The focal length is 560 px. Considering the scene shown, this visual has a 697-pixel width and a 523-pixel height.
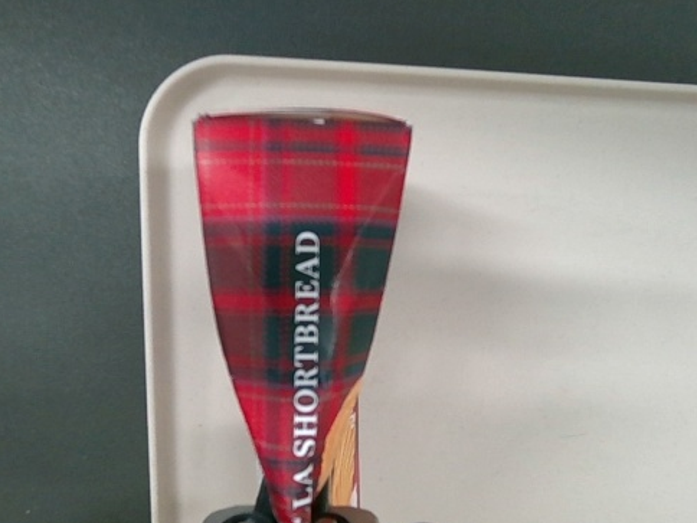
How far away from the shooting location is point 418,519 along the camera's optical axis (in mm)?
256

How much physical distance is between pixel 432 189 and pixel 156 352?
0.14 meters

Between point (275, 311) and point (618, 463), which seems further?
point (618, 463)

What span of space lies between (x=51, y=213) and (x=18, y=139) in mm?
31

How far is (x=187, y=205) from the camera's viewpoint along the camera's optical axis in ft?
0.75

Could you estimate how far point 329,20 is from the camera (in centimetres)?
22.9

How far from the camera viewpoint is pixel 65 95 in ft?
0.71

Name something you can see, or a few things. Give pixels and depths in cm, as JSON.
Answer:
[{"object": "box", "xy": [300, 304], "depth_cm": 10.5}]

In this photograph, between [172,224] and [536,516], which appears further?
[536,516]

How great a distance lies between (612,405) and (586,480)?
39 mm

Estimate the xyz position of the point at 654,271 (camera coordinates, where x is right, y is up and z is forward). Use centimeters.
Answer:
(14.1, -0.5, 26.0)

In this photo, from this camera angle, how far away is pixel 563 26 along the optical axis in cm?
24.2

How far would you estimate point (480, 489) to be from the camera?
0.26 meters

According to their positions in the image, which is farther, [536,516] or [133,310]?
[536,516]

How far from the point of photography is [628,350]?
0.26 metres

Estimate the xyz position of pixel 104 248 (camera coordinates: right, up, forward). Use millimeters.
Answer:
(-100, 5, 226)

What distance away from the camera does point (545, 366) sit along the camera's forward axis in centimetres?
25.7

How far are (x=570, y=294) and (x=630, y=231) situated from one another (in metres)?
0.04
